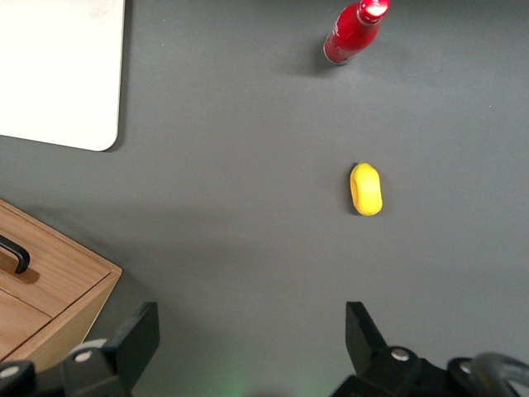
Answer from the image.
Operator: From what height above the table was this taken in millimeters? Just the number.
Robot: 528
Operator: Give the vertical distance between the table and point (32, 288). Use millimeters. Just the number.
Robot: 140
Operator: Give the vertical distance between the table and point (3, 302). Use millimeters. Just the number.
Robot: 179
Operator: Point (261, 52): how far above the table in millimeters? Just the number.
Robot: 0
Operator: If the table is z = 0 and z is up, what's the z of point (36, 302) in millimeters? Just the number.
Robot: 157
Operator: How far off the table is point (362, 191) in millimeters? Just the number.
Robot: 45
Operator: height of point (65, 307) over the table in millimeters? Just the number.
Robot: 140
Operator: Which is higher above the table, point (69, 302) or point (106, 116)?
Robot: point (69, 302)
